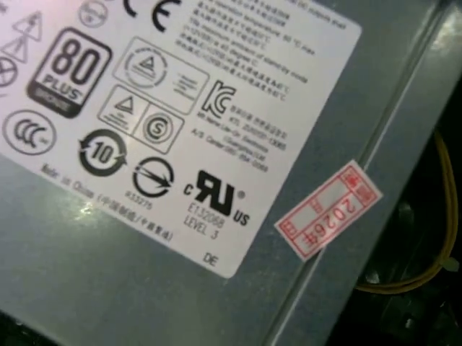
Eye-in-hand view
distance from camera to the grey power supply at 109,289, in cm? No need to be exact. 4 cm.
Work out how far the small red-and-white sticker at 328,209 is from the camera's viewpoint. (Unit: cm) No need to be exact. 4 cm or so.
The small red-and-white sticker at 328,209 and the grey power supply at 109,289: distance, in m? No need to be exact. Just about 0.03 m.
